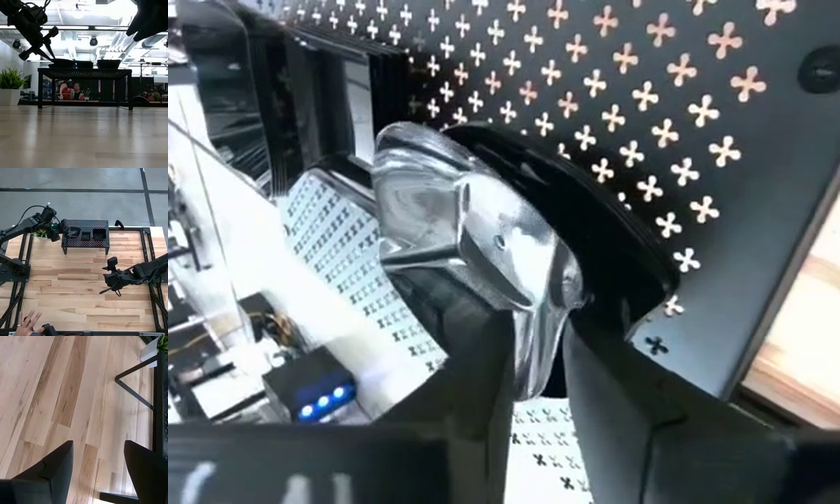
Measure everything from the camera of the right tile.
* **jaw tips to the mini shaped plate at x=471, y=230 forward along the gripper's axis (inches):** 0.8
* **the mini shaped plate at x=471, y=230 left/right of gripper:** left
